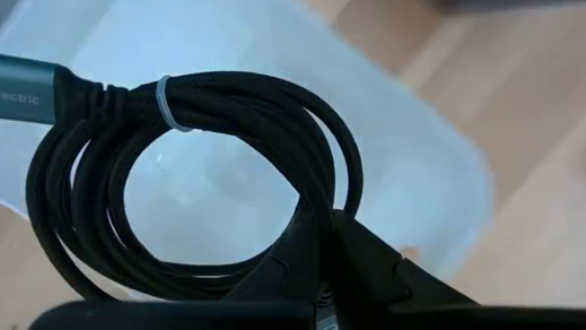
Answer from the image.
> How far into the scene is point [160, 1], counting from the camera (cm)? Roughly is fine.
17 centimeters.
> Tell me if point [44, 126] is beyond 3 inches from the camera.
Yes.
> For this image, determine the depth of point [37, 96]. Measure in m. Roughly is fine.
0.08 meters.
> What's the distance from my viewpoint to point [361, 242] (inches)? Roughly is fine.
3 inches.
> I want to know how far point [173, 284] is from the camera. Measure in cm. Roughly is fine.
10 centimeters.
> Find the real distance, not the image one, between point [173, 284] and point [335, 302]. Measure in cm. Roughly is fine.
5 centimeters.
